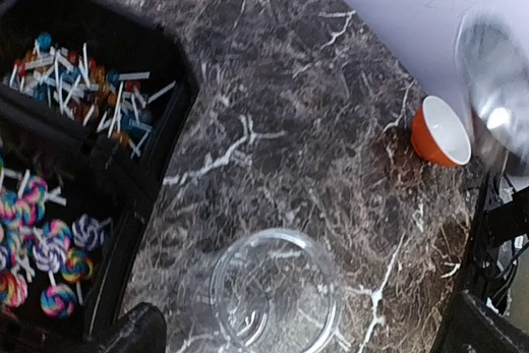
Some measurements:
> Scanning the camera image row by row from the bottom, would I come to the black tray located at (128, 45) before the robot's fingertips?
No.
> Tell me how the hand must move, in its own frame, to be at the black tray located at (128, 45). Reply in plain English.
5.9 inches left, 2.0 inches up and 8.3 inches forward in the hand's frame.
